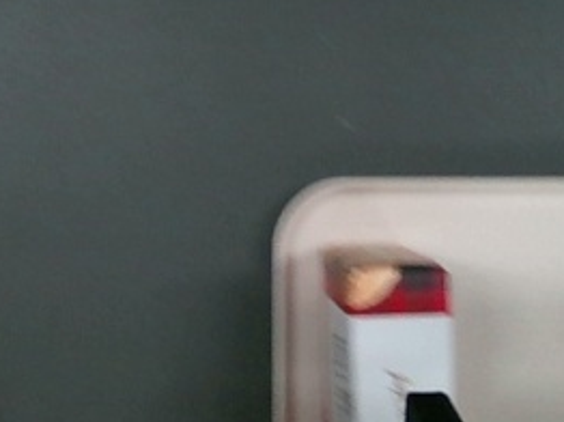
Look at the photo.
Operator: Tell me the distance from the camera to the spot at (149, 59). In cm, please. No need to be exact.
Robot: 39 cm.
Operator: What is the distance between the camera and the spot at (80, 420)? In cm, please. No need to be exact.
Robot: 41 cm.
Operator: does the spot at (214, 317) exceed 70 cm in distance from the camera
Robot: No.
